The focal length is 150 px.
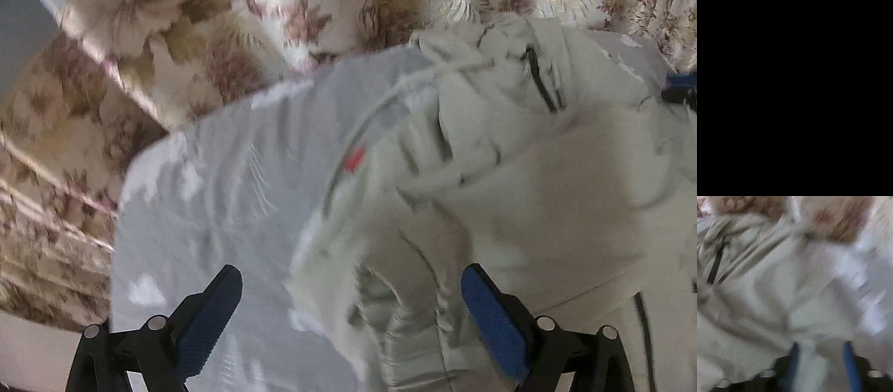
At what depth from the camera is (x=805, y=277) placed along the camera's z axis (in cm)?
21.4

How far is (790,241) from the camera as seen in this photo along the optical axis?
0.211m

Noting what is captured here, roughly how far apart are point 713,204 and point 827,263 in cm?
30.8

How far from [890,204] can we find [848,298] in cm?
19.7

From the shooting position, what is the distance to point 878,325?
7.14 inches

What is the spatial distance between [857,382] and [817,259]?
7.54 inches

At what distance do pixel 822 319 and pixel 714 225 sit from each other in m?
0.261

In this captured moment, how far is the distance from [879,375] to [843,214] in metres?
0.320

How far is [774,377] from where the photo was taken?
0.073 metres

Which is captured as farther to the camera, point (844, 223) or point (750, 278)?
point (844, 223)

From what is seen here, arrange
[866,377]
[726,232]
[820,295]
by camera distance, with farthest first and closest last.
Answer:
[726,232] → [820,295] → [866,377]

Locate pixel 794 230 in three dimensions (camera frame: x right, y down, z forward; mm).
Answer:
(-3, -96, 217)

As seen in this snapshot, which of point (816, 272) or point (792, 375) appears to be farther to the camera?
point (816, 272)

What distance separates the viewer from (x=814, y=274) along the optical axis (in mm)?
218

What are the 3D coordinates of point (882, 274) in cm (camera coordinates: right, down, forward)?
(13.9, -3.4, 21.6)

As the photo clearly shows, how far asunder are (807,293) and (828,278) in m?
0.039

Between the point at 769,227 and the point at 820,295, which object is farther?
the point at 769,227

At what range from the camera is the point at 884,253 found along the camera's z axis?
26.9 centimetres

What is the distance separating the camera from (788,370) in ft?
0.265

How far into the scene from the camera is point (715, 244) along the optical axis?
22.2 centimetres

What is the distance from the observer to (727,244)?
8.94 inches

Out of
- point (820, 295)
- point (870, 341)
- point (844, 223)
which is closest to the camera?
point (870, 341)

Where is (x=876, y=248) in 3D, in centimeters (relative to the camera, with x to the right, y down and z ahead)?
(17.1, -10.2, 28.4)
